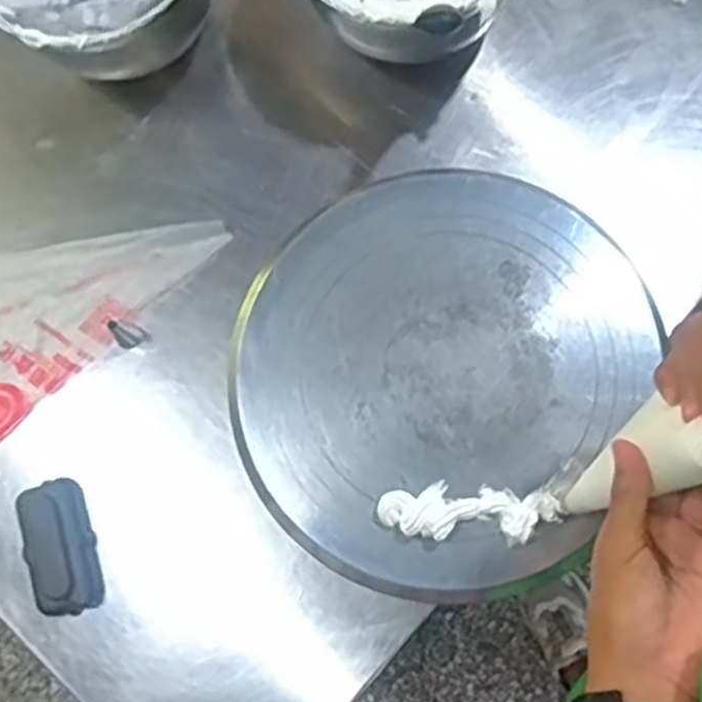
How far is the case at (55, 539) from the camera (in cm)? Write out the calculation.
Edge pixels: (43, 482), (77, 616)
Physical span ~ 11.4 cm
Span in the image = sqrt((77 - 43)**2 + (616 - 482)**2) = 138 px
Focal length ~ 830 px
Depth = focal length * physical span / span in the image = 830 * 11.4 / 138 = 68.6 cm
